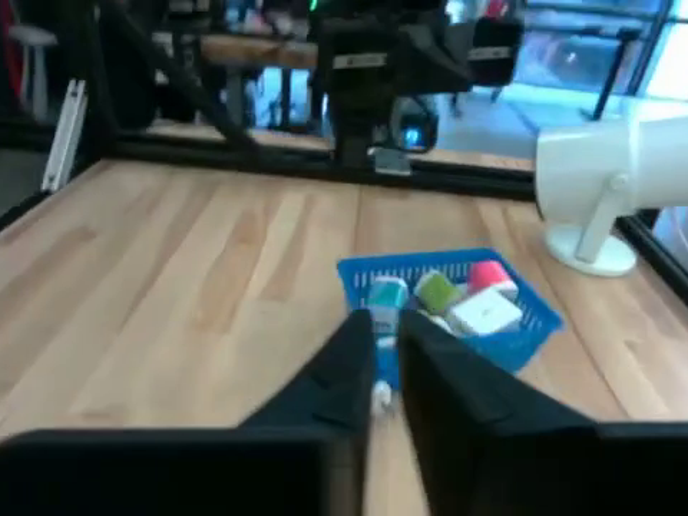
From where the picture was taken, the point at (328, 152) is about 70.1cm away.
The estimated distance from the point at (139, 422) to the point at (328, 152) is 48.5cm.
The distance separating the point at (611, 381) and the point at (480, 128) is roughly 302.4cm.
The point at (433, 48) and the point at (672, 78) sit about 446.4cm from each other.
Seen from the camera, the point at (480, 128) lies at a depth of 314.7cm.
